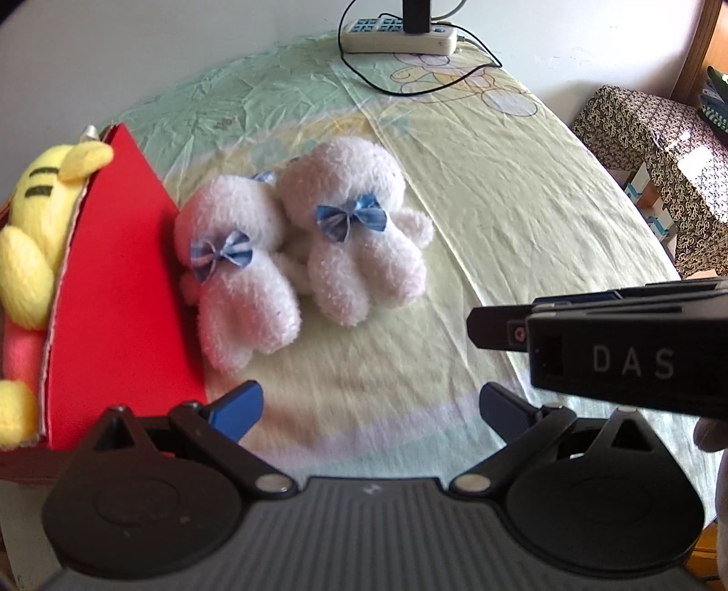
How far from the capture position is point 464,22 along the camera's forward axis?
0.475 metres

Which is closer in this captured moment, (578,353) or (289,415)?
(578,353)

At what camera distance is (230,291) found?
18.3 cm

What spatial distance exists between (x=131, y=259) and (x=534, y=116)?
0.393 metres

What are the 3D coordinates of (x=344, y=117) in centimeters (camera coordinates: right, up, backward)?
(-3.2, 19.5, -31.8)

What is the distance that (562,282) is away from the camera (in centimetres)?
21.5

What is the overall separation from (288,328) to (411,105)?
279mm

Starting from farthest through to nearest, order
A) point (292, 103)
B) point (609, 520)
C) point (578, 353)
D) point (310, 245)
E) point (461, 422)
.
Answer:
point (292, 103) → point (310, 245) → point (461, 422) → point (578, 353) → point (609, 520)

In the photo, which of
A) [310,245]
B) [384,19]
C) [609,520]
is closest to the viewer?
[609,520]

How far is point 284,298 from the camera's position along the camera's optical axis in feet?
0.608

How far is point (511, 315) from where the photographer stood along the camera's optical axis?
114 millimetres

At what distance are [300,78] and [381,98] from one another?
0.443ft

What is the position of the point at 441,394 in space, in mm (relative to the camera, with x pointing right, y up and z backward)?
(38, -54, -190)

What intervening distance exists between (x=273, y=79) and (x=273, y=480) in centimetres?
48.8

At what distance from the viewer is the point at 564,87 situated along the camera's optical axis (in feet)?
2.092

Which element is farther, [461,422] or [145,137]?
[145,137]

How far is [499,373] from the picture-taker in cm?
19.2

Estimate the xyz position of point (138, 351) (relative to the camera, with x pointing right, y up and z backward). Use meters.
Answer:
(-0.117, -0.024, -0.136)

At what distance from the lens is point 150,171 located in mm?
183

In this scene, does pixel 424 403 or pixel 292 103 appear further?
pixel 292 103

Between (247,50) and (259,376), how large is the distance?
1.832ft

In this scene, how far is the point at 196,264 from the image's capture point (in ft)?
0.603

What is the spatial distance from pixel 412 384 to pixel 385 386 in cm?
1.6
